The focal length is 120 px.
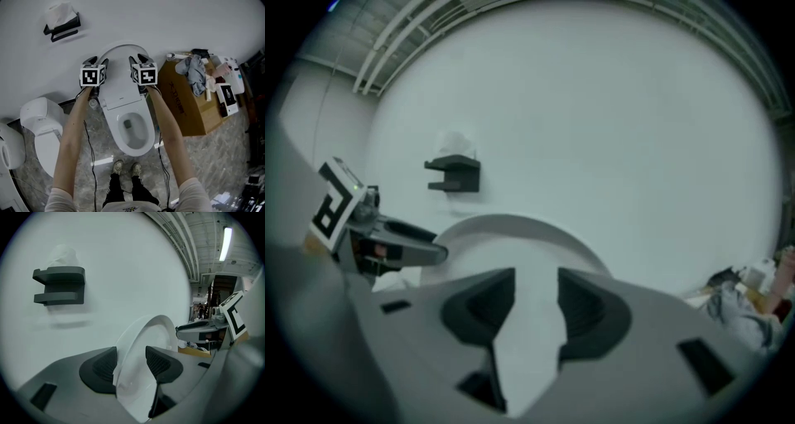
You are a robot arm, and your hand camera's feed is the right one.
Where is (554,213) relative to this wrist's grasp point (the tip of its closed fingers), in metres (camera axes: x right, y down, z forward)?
(0.066, -0.036, 0.228)

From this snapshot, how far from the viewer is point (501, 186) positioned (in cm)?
36.0

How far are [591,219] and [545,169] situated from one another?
18.3cm

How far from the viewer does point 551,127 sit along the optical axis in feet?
1.022

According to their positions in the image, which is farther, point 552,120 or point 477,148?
point 477,148

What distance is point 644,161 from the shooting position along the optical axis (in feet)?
0.869

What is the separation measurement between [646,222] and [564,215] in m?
0.240

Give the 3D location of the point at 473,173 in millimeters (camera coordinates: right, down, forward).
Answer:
(-191, -111, 369)

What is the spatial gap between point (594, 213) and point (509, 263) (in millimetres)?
249

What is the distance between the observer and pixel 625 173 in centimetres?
28.2

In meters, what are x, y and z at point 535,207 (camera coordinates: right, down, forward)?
(0.007, -0.001, 0.345)

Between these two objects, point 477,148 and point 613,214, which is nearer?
point 613,214

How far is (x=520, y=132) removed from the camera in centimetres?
33.1

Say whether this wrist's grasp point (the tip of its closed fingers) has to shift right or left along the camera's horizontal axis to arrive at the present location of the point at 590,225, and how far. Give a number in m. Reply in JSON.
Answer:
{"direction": "right", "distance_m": 0.161}

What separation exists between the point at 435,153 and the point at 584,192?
1.463ft

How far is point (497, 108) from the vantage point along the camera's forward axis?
0.338 m

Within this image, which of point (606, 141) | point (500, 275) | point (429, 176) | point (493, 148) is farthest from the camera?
point (429, 176)

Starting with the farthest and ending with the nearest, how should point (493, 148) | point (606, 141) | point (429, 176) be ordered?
point (429, 176)
point (493, 148)
point (606, 141)

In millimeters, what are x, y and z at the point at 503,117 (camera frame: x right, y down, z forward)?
(-91, -283, 337)

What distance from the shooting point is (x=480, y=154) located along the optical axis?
1.197ft

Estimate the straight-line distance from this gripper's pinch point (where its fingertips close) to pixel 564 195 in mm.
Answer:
251

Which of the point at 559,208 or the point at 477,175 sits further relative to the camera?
the point at 477,175

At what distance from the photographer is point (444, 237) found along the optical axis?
0.530 ft

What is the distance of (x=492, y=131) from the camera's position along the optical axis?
349 millimetres

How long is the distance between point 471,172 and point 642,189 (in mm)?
513

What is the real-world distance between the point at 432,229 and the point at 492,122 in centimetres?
49.5

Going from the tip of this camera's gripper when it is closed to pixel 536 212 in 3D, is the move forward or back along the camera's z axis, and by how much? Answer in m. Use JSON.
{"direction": "forward", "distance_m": 0.239}
